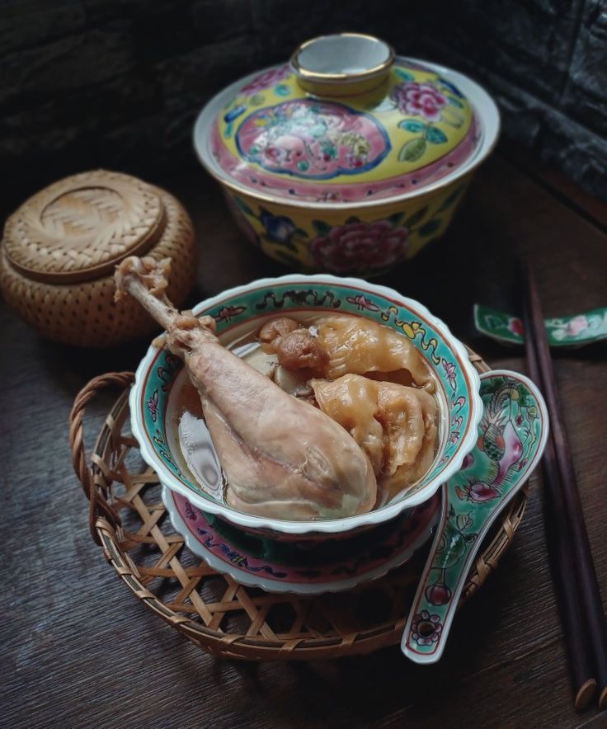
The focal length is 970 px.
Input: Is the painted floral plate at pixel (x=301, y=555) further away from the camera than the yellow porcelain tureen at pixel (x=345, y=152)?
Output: No
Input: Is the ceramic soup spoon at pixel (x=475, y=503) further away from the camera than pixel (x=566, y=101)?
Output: No
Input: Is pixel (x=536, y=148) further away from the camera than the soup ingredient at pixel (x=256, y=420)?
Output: Yes
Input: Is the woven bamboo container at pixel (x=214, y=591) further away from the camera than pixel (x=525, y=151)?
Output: No
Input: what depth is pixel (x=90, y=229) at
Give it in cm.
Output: 54.5 cm from the camera.
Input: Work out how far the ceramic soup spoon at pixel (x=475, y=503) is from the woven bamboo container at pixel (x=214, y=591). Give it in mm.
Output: About 127 mm, straight-line.
